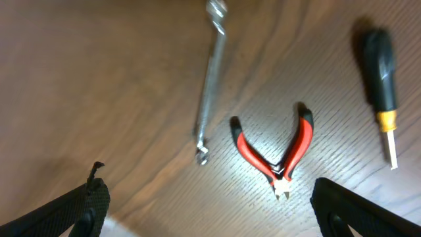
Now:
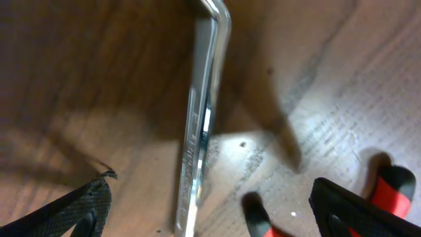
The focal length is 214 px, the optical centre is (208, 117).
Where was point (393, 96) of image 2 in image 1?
[297, 73]
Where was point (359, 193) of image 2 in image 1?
[291, 127]
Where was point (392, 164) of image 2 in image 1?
[305, 110]
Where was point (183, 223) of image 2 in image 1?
[201, 131]
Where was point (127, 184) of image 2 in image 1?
[179, 103]
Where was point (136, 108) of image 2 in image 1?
[190, 67]
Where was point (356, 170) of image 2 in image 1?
[287, 111]
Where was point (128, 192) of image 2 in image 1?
[178, 108]
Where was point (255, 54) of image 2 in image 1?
[237, 49]
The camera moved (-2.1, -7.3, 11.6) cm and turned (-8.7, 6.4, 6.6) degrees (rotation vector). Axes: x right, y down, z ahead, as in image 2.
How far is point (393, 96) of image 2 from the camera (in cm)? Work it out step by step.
Match in image 1: (297, 73)
Lens distortion: small
Without the rotation = (297, 73) rotated by (8.7, -6.4, -6.6) degrees = (266, 31)
Shift in x = 266 - 393 = -127 px
Pixels from centre = 266 - 208 = 58 px
Depth = (focal length · move right - pixels from centre · move ahead) / shift = (214 · (-2.1) - 58 · 11.6) / (-127) = (-449.4 - 672.8) / (-127) = -1122.2 / (-127) = 8.8 cm
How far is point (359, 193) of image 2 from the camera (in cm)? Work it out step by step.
Match in image 1: (291, 127)
Lens distortion: small
Without the rotation = (291, 127) rotated by (8.7, -6.4, -6.6) degrees = (264, 87)
Shift in y = 87 - 193 = -106 px
Pixels from centre = 87 - 117 = -30 px
Depth = (focal length · move down - pixels from centre · move ahead) / shift = (214 · (-7.3) - (-30) · 11.6) / (-106) = (-1562.2 - (-348)) / (-106) = -1214.2 / (-106) = 11.5 cm
